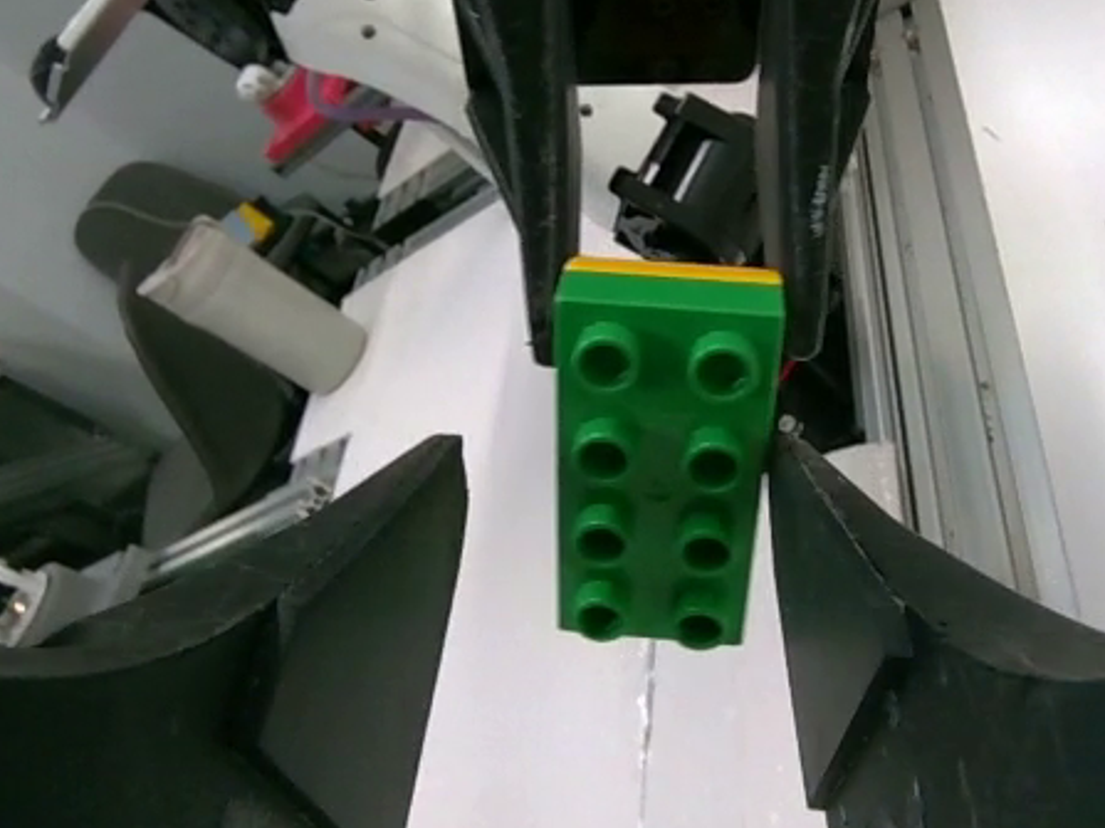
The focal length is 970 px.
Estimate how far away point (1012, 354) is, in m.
0.47
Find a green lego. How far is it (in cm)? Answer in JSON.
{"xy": [666, 347], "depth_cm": 12.9}
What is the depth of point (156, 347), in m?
1.79
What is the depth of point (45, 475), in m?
2.55
